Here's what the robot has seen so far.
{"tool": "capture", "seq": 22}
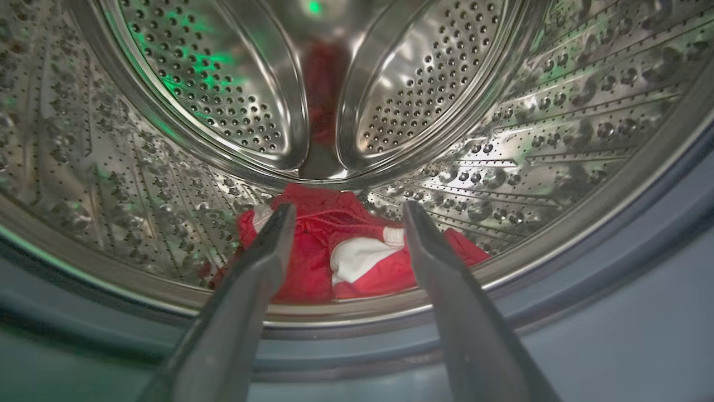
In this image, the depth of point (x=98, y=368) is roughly 10.7 cm.
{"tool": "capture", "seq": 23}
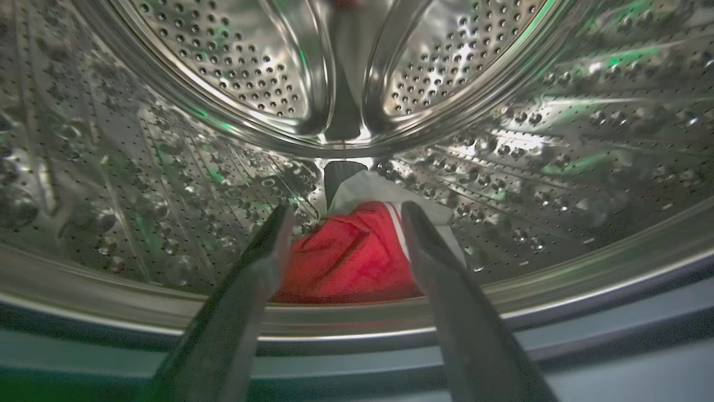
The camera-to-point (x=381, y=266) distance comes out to 21.9 cm.
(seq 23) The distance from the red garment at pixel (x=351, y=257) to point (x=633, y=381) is 17.3 cm.
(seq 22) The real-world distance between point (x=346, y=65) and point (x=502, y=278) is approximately 32.5 cm.
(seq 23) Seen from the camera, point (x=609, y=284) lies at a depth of 15.2 cm.
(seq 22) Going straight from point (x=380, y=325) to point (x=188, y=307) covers 11.5 cm.
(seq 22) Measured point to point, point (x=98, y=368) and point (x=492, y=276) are 20.5 cm apart.
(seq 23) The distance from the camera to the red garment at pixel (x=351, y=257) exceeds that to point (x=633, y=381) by 9.9 cm.
